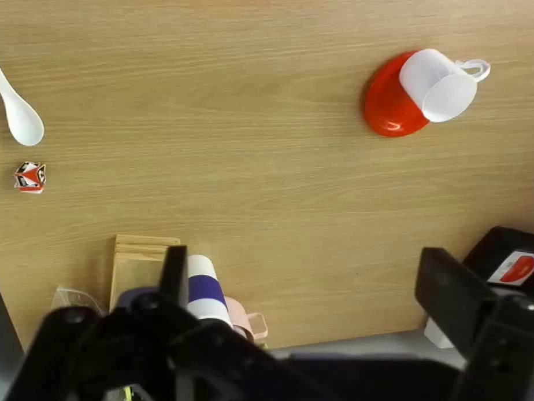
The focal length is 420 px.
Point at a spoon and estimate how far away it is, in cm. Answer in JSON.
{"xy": [25, 122], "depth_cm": 59.1}
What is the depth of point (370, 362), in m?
0.096
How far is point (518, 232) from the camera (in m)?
0.891
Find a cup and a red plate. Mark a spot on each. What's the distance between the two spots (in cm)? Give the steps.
Cup: pixel (441, 87), depth ≈ 57.7 cm
Red plate: pixel (395, 119), depth ≈ 68.2 cm
Offset across the image ≈ 3.0 cm
Depth offset = 68.2 − 57.7 = 10.5 cm
Distance = √(offset across the image² + depth offset²) = √(3.0² + 10.5²) = 10.9 cm
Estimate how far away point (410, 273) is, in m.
0.920
